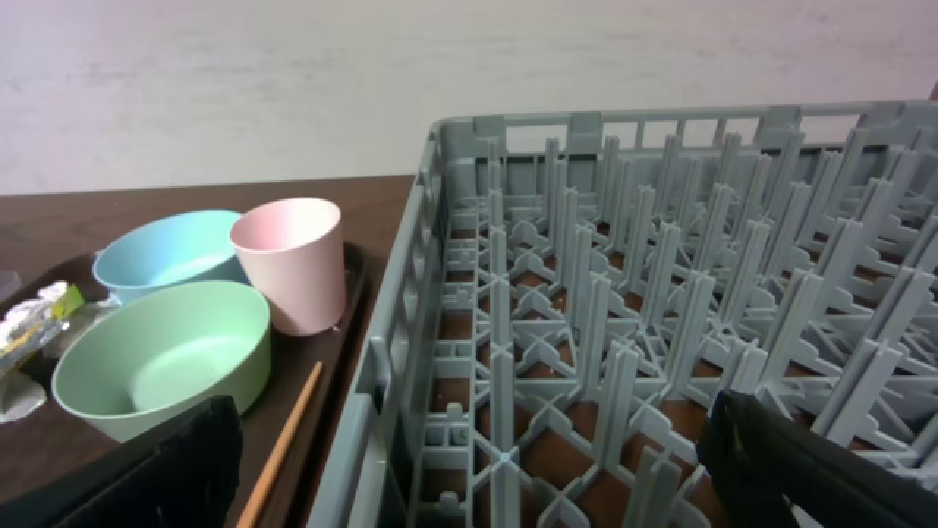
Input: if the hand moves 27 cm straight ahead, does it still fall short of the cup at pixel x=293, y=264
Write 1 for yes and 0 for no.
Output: 0
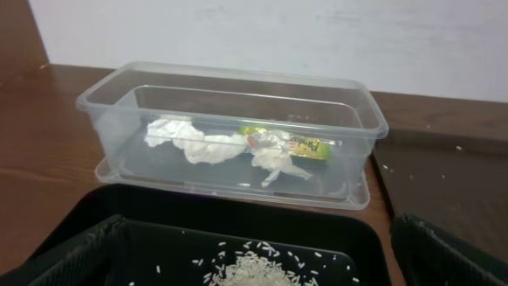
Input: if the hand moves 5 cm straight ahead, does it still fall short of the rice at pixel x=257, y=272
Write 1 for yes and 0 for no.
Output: 1
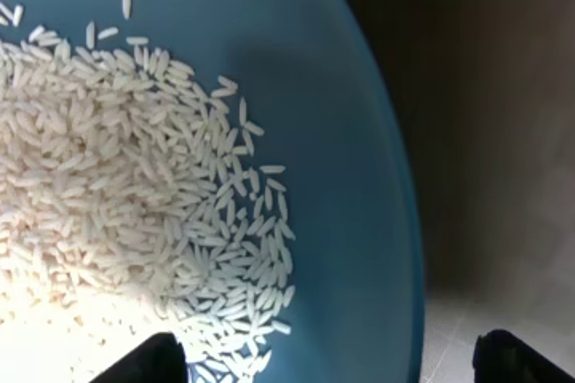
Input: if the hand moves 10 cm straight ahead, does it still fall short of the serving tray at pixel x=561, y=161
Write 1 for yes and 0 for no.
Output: 0
